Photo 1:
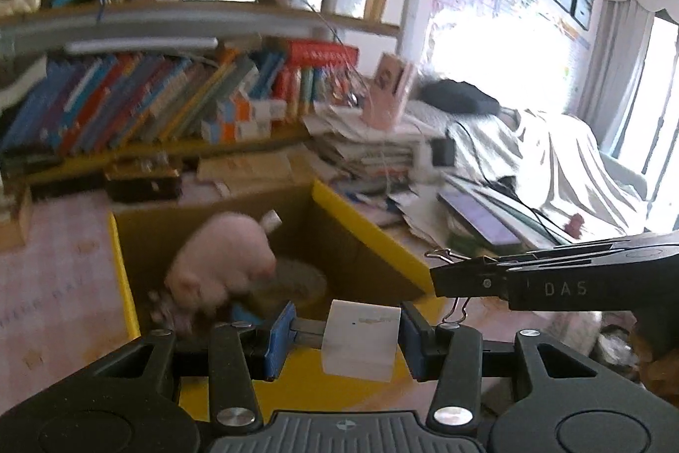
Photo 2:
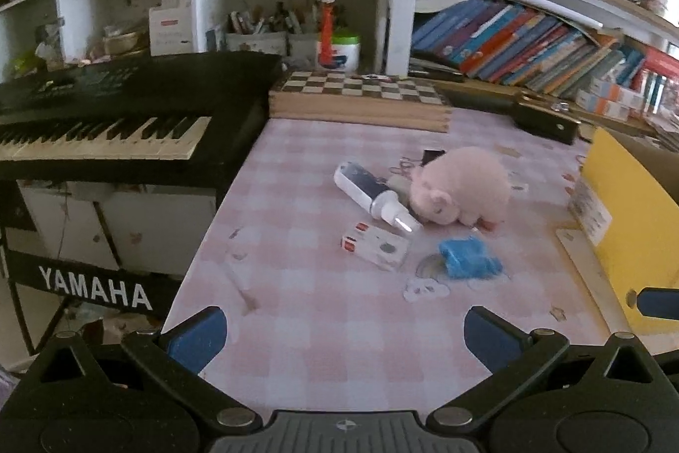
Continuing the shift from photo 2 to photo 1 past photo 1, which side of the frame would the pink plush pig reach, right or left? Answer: left
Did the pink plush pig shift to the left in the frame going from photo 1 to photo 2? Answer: no
